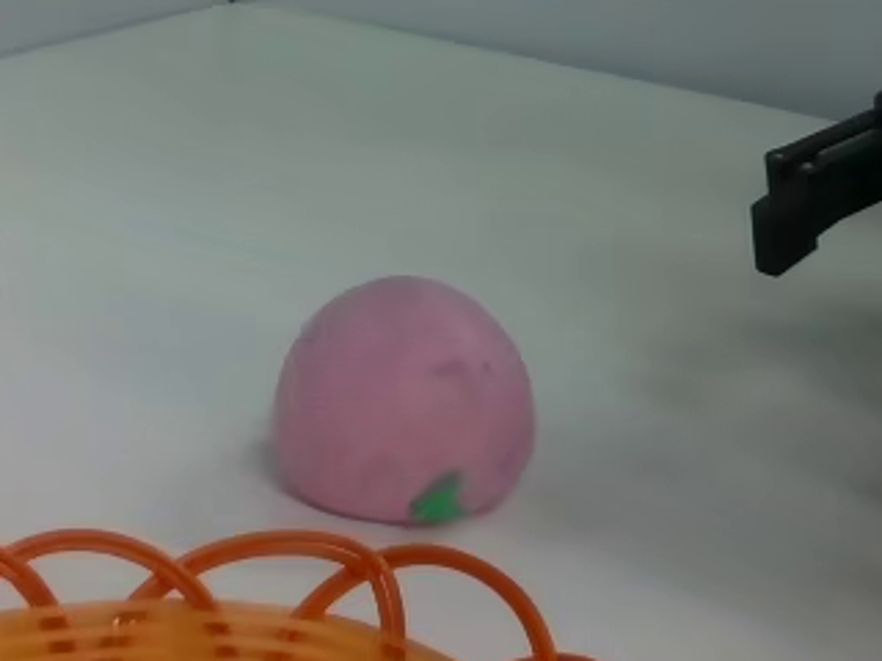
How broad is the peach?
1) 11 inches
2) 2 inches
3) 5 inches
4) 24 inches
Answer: 2) 2 inches
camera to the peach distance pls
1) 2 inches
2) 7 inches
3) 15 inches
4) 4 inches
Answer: 3) 15 inches
